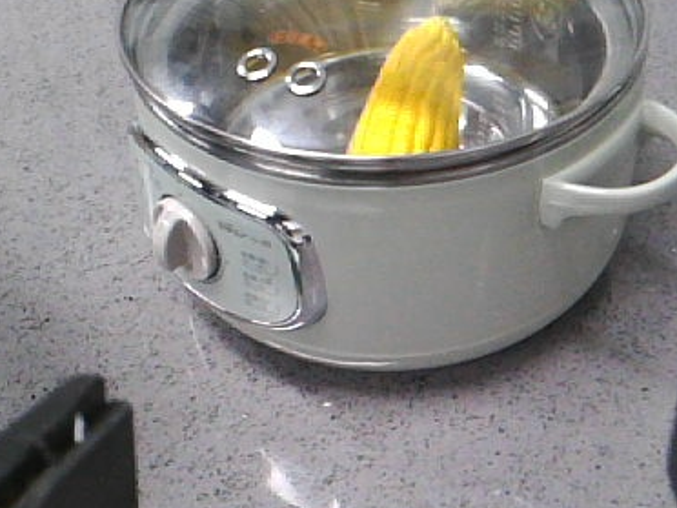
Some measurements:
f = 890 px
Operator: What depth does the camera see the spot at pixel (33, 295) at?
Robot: 48.9 cm
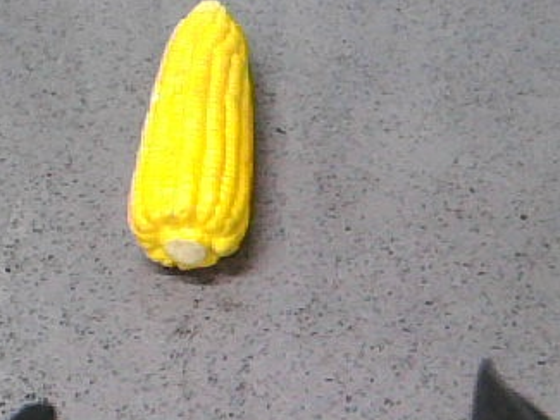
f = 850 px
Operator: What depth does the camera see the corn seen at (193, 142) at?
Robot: 36.2 cm
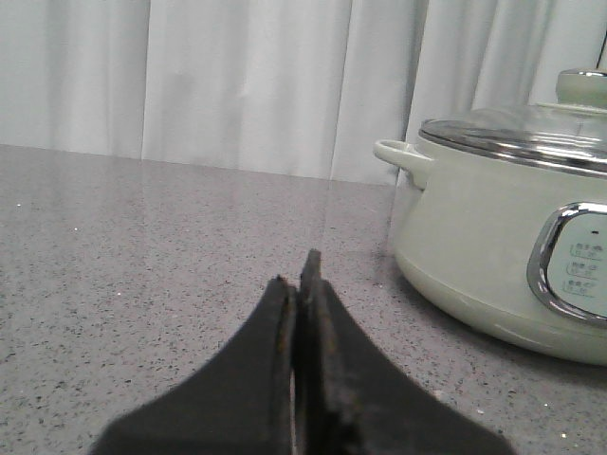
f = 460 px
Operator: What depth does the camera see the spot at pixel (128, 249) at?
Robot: 42.5 cm
